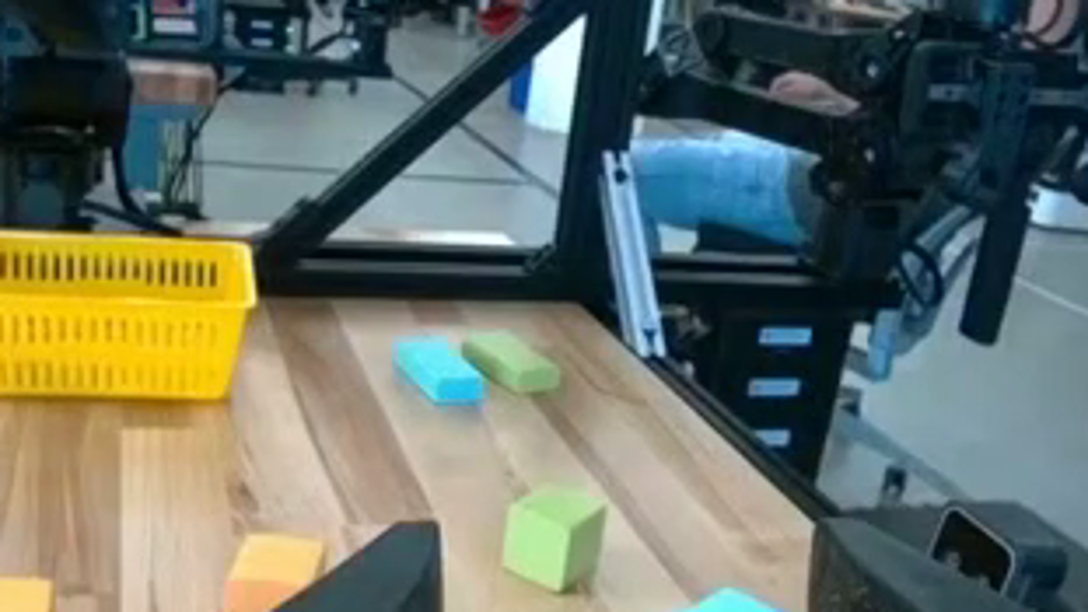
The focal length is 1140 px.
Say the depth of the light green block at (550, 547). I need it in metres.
It's about 0.457 metres away.
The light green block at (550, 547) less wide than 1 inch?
no
